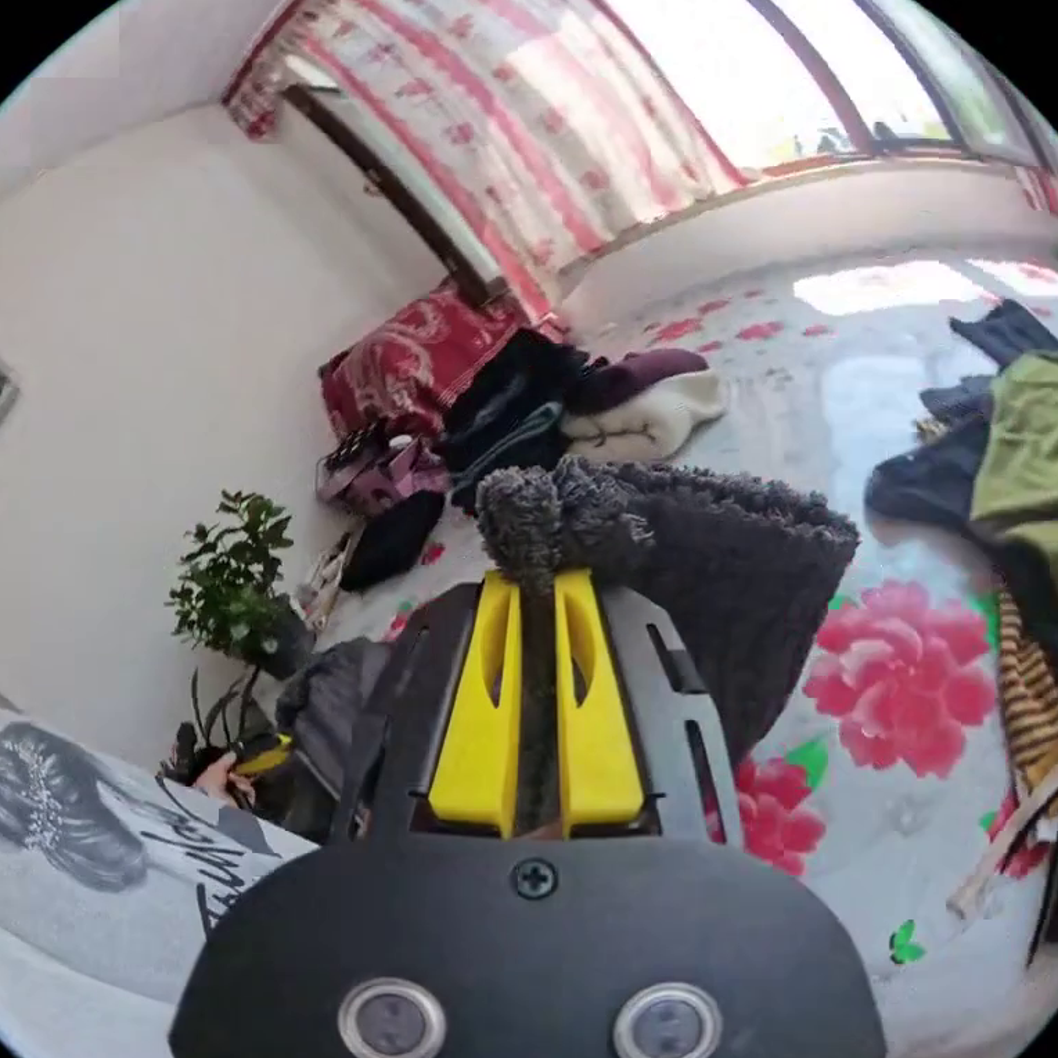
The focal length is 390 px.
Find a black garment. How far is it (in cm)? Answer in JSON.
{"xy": [391, 544], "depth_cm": 109.9}
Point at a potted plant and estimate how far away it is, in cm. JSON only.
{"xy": [225, 598], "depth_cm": 78.4}
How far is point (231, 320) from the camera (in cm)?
125.5
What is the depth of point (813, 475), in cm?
47.8
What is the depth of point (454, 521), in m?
1.125
